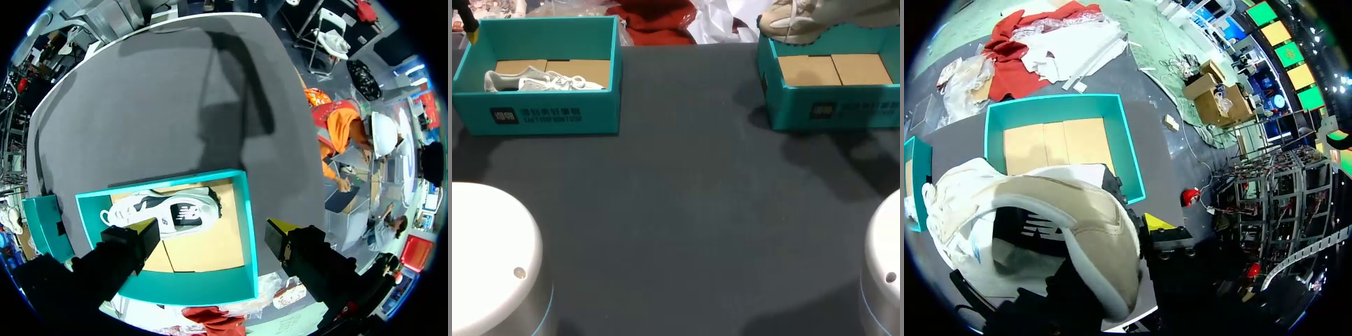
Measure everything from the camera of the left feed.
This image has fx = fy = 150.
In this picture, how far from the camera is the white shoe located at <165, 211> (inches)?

10.2 inches

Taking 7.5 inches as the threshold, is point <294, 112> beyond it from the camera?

yes

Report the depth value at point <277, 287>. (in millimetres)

901 millimetres

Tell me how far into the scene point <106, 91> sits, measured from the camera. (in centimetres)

35.4 centimetres

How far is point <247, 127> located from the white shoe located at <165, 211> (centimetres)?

27.5 centimetres

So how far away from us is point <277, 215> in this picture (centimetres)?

36.8 centimetres

